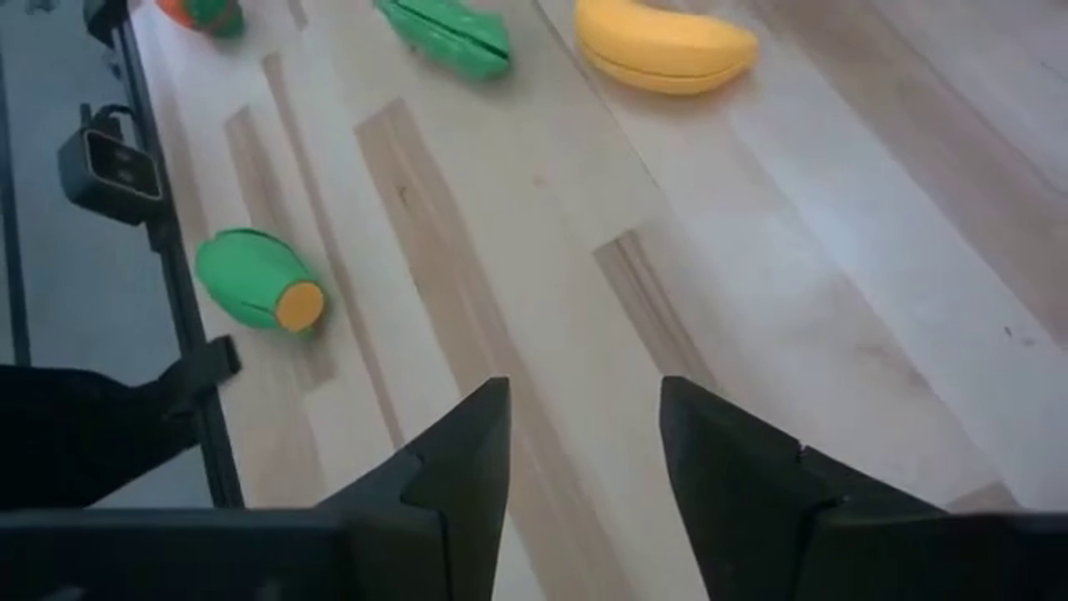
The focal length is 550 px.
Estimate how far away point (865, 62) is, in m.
0.24
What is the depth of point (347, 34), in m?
0.35
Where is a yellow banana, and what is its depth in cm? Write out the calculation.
Position in the image: (673, 52)
Edge pixels: (577, 32), (749, 68)
Apparent span = √((749 - 577)² + (68 - 32)²) = 176 px
True span ≈ 8.4 cm
Distance from the camera = focal length · true span / apparent span = 550 · 8.4 / 176 = 26.2 cm
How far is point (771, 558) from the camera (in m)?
0.07
